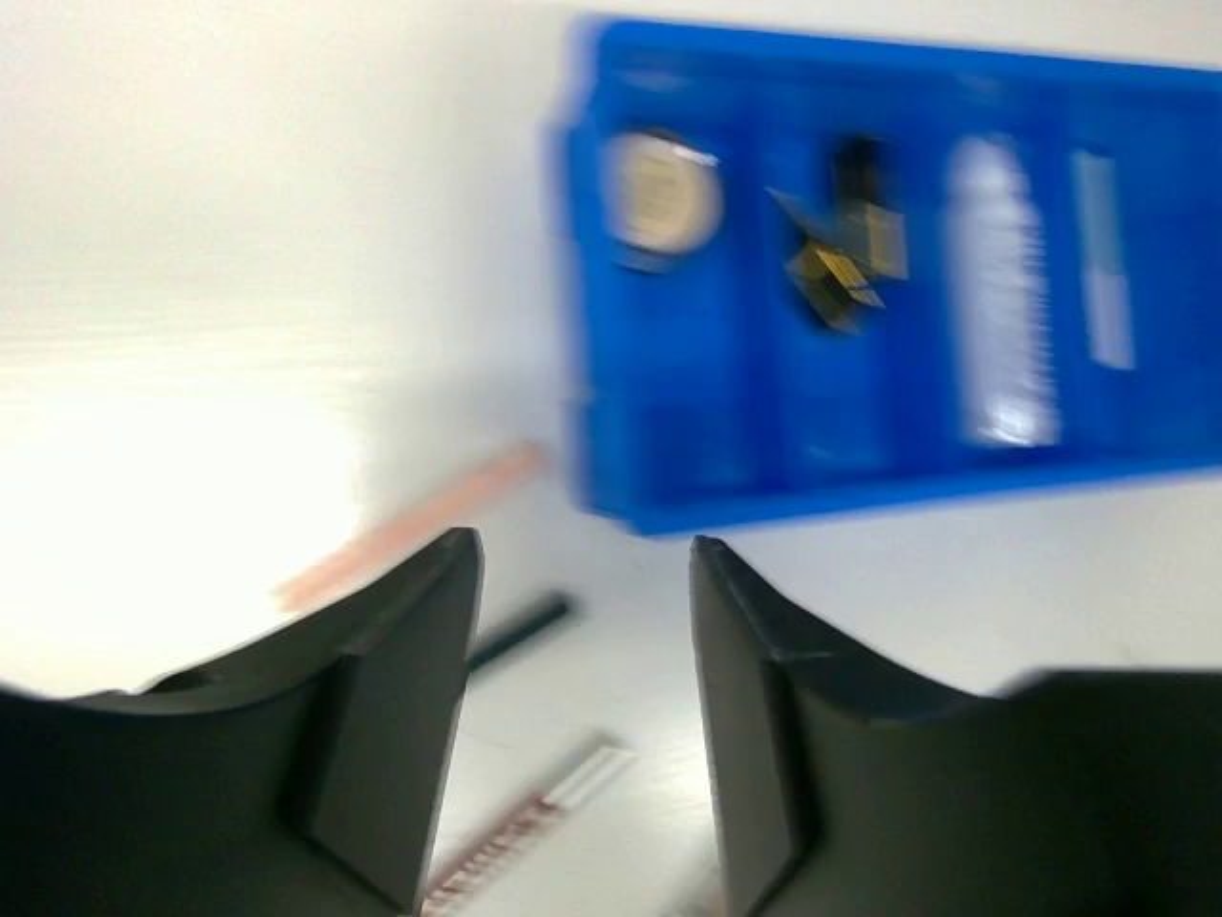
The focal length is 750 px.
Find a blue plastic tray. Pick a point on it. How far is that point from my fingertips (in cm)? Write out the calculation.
Where the fingertips would meet: at (580, 549), depth ~ 14.9 cm
Blue plastic tray: at (728, 411), depth ~ 37.7 cm
Ahead = object depth - fingertip depth = 37.7 - 14.9 = 22.8 cm
Right of the fingertips ~ 6.5 cm
Down from the fingertips ~ -4.4 cm
Distance = sqrt(ahead**2 + right**2 + down**2) = sqrt(22.8**2 + 6.5**2 + (-4.4)**2) = 24.1 cm
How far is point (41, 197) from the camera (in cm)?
30.0
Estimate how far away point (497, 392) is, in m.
0.35
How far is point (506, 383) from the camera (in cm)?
35.1
